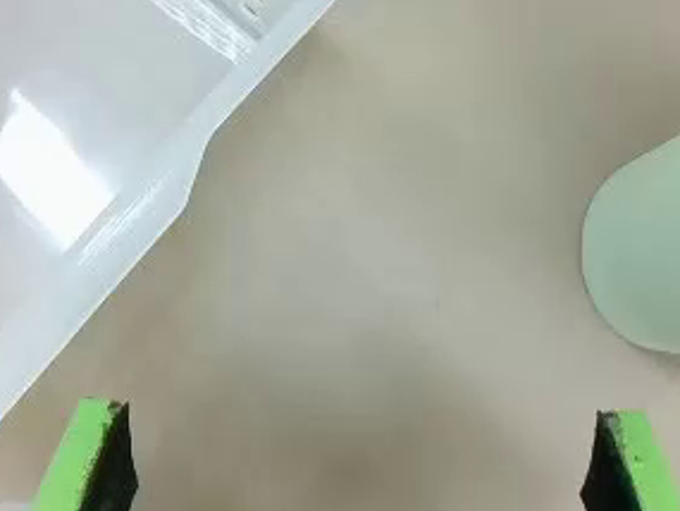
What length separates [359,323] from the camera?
0.254 m

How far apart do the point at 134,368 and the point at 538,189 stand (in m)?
0.131

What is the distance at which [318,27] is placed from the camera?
259mm

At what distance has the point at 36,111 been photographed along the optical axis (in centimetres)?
25.2

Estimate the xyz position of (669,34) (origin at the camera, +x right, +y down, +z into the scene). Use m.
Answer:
(0.107, -0.069, 0.261)

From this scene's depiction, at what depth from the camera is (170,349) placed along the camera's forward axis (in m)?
0.252

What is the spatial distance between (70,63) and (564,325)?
0.169 metres

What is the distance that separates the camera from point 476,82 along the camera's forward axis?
25.8 centimetres

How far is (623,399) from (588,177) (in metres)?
0.068

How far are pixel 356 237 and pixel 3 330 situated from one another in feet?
0.354

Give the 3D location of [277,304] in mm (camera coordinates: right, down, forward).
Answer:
(-18, 14, 253)

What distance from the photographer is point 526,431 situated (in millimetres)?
253

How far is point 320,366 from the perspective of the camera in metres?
0.253

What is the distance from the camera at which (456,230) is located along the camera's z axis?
10.05 inches

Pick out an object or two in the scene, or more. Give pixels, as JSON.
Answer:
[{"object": "basket", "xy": [263, 22]}]
